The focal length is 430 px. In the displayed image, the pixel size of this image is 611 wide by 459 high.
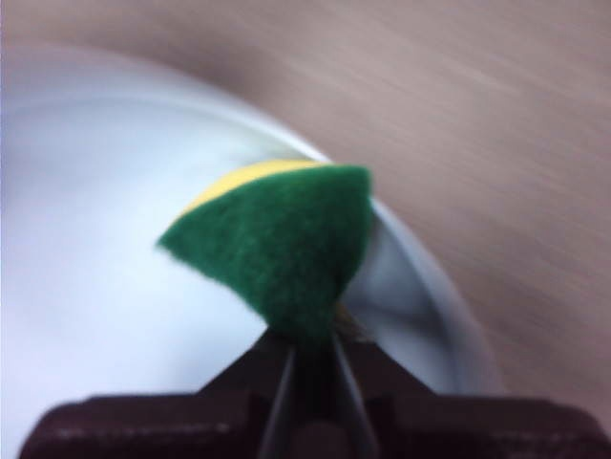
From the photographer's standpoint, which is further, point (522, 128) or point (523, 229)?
point (522, 128)

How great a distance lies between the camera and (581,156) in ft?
0.947

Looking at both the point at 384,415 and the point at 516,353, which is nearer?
the point at 384,415

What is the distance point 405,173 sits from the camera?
0.282m

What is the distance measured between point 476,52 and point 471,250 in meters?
0.153

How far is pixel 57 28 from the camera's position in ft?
1.033

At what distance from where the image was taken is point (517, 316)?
24.9 centimetres

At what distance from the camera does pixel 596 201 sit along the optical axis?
10.91 inches

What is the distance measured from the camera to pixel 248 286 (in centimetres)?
10.9

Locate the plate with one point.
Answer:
(86,268)

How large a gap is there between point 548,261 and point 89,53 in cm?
33.8

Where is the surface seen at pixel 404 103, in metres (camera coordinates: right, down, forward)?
(0.063, -0.087, 0.300)

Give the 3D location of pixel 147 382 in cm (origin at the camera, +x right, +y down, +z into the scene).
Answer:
(-8.9, 8.3, 23.3)

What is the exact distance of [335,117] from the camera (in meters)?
0.294

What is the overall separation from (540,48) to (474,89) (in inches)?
2.60

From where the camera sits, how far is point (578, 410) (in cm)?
5.7

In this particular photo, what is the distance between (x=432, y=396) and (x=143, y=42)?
12.93 inches

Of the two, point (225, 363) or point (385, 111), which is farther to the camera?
point (385, 111)
